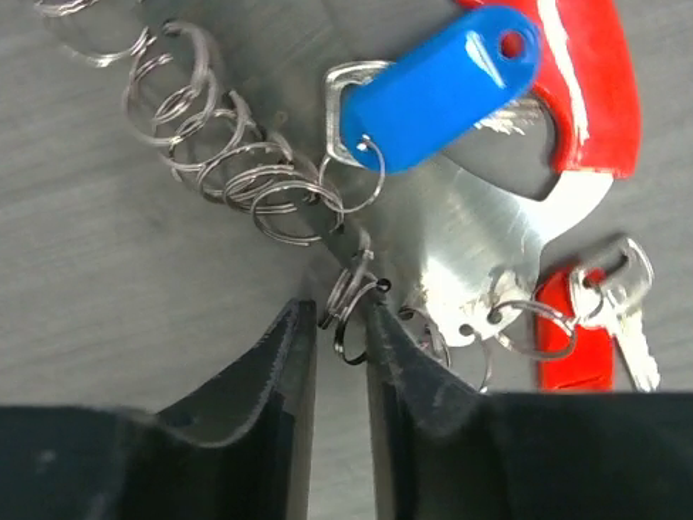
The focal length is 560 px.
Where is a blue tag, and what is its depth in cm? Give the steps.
Position in the image: (479, 66)
Opposite edges: (350, 151), (535, 27)
Size in pixels = sqrt((535 - 350)^2 + (151 - 27)^2) = 223 px
Real size ≈ 5.1 cm
Depth = focal length * real size / size in pixels = 560 * 5.1 / 223 = 12.8 cm
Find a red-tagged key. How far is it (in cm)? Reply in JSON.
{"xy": [588, 368], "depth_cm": 15.9}
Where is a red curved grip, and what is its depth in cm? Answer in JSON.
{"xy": [585, 81], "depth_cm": 13.3}
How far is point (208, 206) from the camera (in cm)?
14.4
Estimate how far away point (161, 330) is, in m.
0.16
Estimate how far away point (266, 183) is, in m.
0.14
